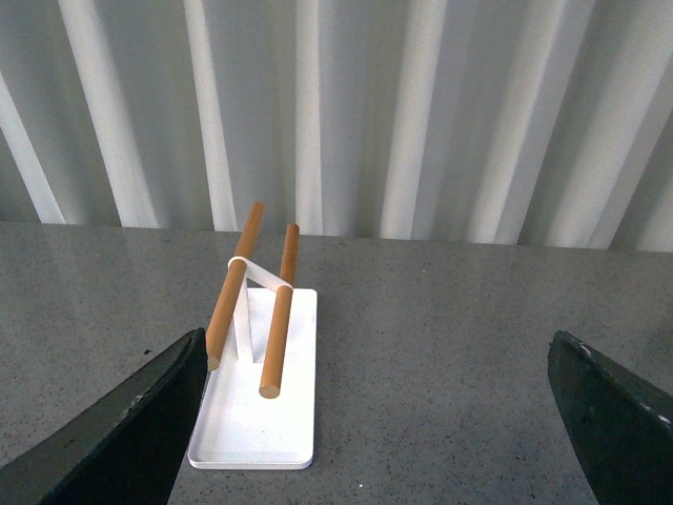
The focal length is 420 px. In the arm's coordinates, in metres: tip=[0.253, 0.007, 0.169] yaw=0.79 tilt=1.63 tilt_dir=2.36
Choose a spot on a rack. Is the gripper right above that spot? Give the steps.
Rack: at (257, 409)
Going straight down, the gripper lands: below the picture
Offset right in the picture ≈ -0.078 m
Offset up in the picture ≈ 0.213 m
Picture right, in the arm's axes = (cos(yaw), sin(yaw)) = (cos(0.79), sin(0.79)) = (0.704, 0.710)
Picture up, in the arm's axes = (-sin(yaw), cos(yaw)) = (-0.710, 0.704)
Move = offset right * picture right + offset up * picture up = -0.078 * (0.704, 0.710) + 0.213 * (-0.710, 0.704) = (-0.206, 0.095) m
Goal = tip + move = (0.253, 0.007) + (-0.206, 0.095) = (0.047, 0.102) m
Distance to move = sqrt((-0.206)^2 + 0.095^2) = 0.227 m
Lined up (within 0.02 m)? 0.227 >= 0.02, so no
